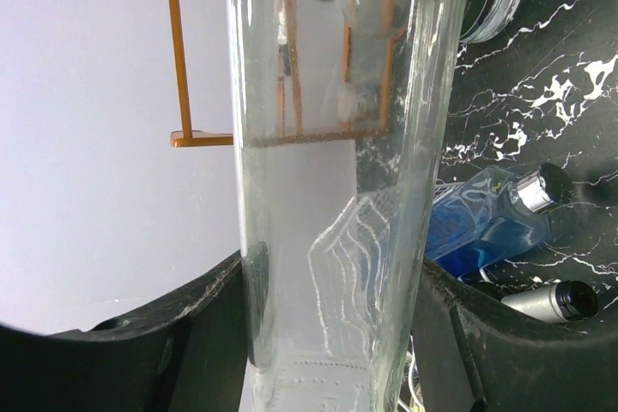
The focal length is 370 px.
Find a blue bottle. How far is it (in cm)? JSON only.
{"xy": [489, 218], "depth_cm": 29.5}
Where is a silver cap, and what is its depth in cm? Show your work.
Position in the image: (545, 186)
Endpoints: (523, 203), (567, 175)
Size in pixels = sqrt((567 - 523)**2 + (203 - 175)**2) = 52 px
Actual size ~ 3.7 cm
Distance = focal length * actual size / size in pixels = 370 * 3.7 / 52 = 26.3 cm
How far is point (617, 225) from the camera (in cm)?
27.3
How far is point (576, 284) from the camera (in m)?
0.27
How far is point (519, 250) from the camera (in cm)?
33.8
